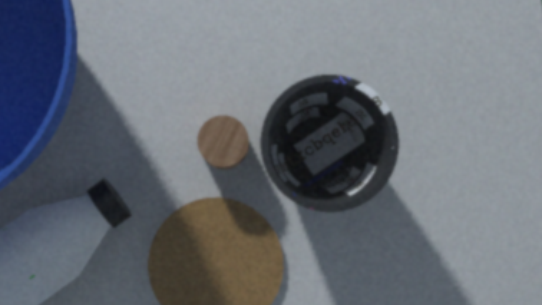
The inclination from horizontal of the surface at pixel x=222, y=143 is 0 degrees.
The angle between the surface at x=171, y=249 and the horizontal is 0 degrees.
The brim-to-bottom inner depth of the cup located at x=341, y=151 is 66 millimetres.
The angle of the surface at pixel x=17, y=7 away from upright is 90 degrees.
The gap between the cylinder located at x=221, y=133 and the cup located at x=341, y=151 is 13 millimetres.
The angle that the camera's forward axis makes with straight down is 5 degrees.
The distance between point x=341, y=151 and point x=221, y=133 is 82 millimetres.
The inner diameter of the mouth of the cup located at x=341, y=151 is 71 millimetres.
